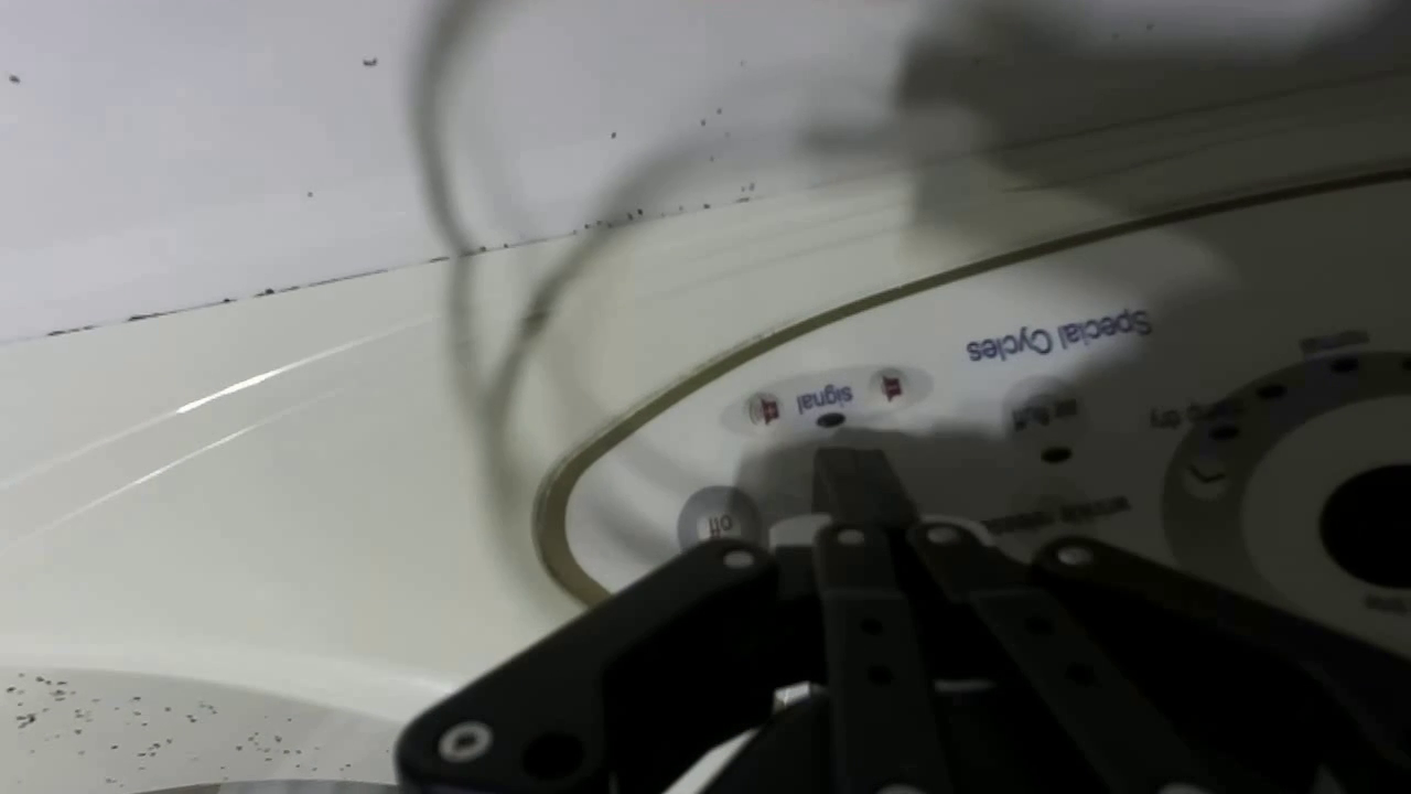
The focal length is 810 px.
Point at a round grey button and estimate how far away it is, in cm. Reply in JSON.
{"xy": [718, 511], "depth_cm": 17.8}
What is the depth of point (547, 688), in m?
0.093
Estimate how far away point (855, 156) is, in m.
0.194
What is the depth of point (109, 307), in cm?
20.1
